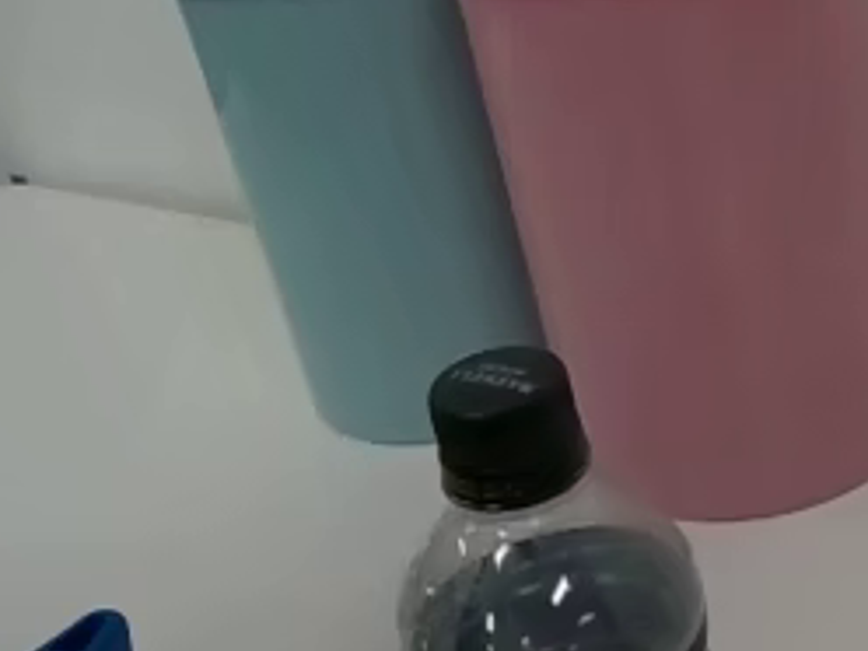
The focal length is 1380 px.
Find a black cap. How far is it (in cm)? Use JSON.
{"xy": [509, 418], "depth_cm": 27.8}
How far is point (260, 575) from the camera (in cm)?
56.5
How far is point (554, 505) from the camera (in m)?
0.29
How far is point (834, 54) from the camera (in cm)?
48.0
